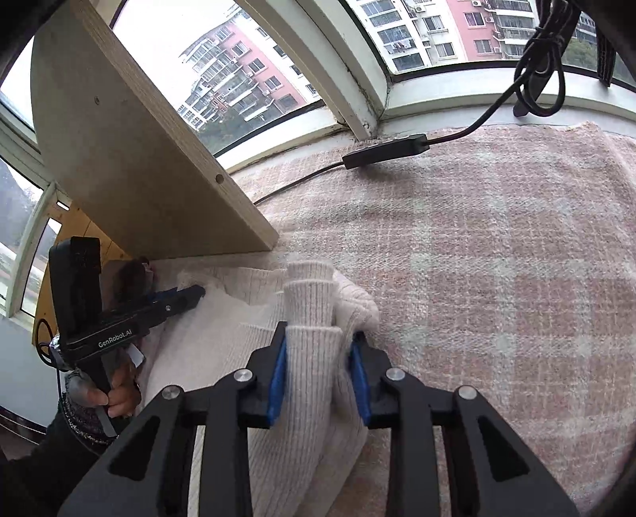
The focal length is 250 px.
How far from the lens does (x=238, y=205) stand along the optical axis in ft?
0.59

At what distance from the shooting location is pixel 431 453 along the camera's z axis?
1.67 inches

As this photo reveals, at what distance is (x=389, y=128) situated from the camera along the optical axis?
0.19 m

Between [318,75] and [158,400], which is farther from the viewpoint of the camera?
[318,75]

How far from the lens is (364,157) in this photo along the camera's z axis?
16.9 cm

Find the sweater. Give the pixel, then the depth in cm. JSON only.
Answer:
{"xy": [314, 302], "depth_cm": 11.1}

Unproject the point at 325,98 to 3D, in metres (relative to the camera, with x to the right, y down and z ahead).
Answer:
(0.006, -0.153, 0.192)

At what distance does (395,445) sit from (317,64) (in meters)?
0.22

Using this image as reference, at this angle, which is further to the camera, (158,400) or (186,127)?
(186,127)

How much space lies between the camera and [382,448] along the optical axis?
0.10 metres

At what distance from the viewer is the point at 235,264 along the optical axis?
0.760 feet

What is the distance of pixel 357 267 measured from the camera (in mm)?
156

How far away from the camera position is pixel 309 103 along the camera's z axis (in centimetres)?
24.0

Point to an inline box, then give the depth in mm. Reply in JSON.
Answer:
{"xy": [385, 153], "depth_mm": 154}

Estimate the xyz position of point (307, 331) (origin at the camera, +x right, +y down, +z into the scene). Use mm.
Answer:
(-5, 29, 101)

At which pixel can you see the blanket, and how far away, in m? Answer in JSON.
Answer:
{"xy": [497, 258], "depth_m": 0.107}

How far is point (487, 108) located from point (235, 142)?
34.1cm

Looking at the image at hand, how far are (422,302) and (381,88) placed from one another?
0.19m

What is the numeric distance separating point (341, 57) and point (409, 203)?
13.5cm

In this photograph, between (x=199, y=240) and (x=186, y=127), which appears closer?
(x=186, y=127)
